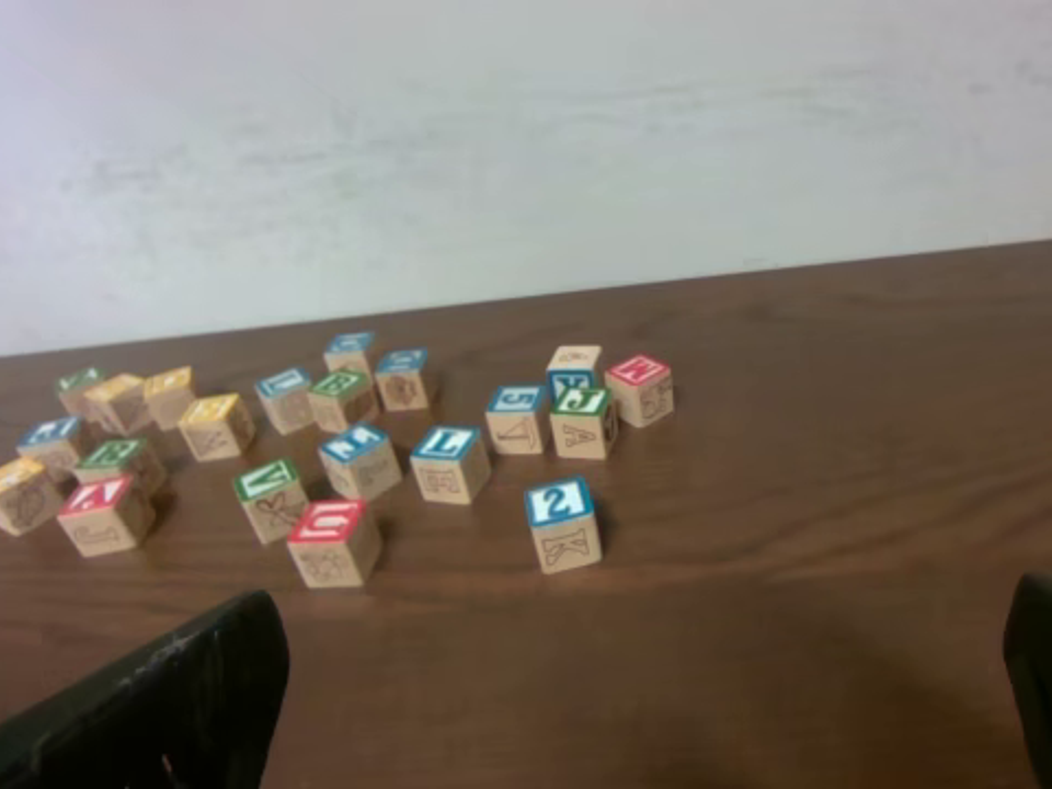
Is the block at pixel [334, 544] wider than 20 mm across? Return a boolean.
true
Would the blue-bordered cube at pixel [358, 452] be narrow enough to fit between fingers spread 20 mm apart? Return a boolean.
false
